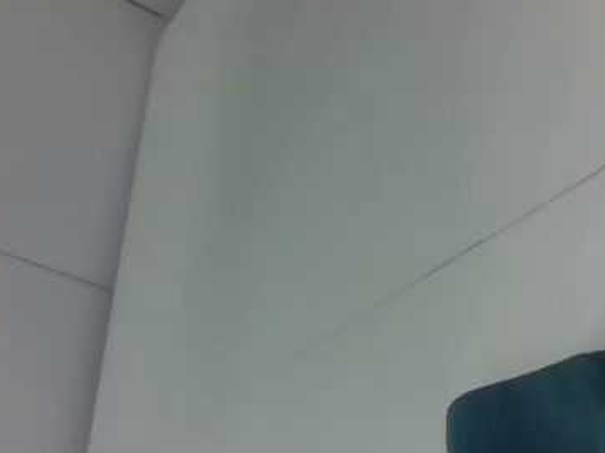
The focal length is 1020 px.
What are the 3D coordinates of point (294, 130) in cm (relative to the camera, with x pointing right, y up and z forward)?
(-0.7, 7.7, 82.9)

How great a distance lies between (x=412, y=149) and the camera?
0.65 meters

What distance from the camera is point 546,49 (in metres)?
0.56

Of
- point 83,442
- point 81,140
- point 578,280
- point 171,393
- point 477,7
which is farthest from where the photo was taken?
point 81,140

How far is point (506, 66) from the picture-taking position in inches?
23.29

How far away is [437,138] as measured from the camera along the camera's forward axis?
0.63 metres

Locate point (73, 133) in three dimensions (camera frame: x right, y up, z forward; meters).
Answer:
(-0.261, 0.106, 1.166)

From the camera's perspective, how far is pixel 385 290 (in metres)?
0.62

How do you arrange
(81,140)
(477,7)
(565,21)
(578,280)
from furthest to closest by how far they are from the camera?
(81,140) → (477,7) → (565,21) → (578,280)

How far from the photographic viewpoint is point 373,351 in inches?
23.92

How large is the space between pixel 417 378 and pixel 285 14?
47.1 centimetres

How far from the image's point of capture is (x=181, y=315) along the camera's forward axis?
909mm

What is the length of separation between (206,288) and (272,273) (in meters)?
0.12

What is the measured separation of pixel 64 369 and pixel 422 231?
0.56 metres

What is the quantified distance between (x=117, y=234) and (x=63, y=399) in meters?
0.21

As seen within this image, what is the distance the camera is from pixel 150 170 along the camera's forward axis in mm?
1141

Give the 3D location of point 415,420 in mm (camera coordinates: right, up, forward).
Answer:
(61, -104, 547)

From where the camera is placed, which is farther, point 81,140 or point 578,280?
point 81,140

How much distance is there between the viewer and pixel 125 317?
104.8 cm

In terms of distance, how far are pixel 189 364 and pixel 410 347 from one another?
323 millimetres

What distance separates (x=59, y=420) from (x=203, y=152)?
308mm

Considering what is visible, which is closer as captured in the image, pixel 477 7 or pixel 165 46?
pixel 477 7

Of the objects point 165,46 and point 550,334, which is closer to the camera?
point 550,334
